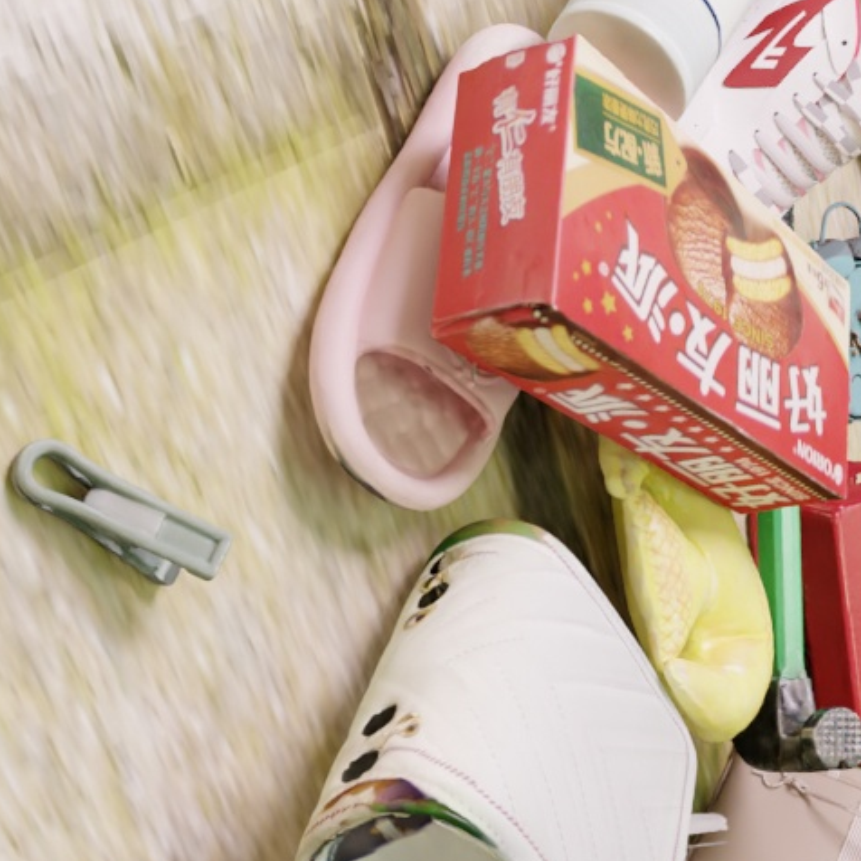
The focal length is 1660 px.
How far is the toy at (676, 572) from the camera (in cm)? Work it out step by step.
Edge pixels: (645, 460), (717, 745)
Actual span parallel to the image plane ≈ 14.0 cm
Span in pixels = √((717 - 645)² + (745 - 460)²) = 294 px
Depth = focal length × actual span / span in pixels = 1660 × 14.0 / 294 = 79.0 cm
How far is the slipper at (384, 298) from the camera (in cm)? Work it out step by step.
Edge pixels: (472, 35), (439, 509)
Actual span parallel to the image plane ≈ 19.7 cm
Span in pixels = √((472 - 439)² + (509 - 35)²) = 475 px
Depth = focal length × actual span / span in pixels = 1660 × 19.7 / 475 = 68.8 cm
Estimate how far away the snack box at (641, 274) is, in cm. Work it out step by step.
Edge pixels: (451, 137), (847, 491)
Actual span parallel to the image plane ≈ 22.4 cm
Span in pixels = √((847 - 451)² + (491 - 137)²) = 531 px
Depth = focal length × actual span / span in pixels = 1660 × 22.4 / 531 = 70.0 cm
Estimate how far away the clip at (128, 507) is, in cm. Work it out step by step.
Edge pixels: (13, 459), (217, 571)
Actual span parallel to the image plane ≈ 8.0 cm
Span in pixels = √((217 - 13)² + (571 - 459)²) = 233 px
Depth = focal length × actual span / span in pixels = 1660 × 8.0 / 233 = 57.0 cm
